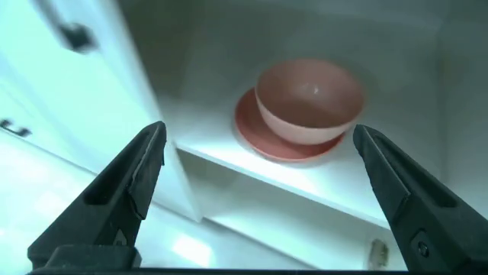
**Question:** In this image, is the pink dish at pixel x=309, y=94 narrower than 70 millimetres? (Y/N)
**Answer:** N

